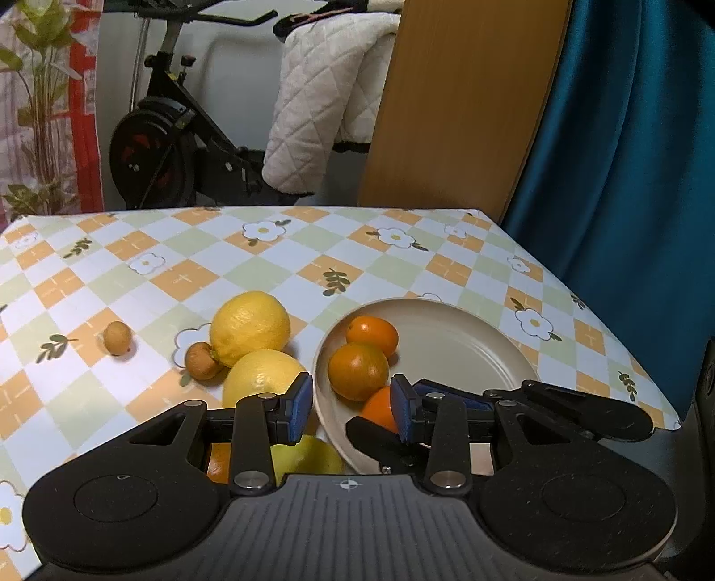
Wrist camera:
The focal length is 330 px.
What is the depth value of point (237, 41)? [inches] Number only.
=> 37.6
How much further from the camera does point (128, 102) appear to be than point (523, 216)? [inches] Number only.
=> 16.8
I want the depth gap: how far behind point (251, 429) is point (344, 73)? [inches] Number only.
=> 21.6
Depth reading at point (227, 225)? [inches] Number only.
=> 16.2
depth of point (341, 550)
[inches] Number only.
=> 1.7
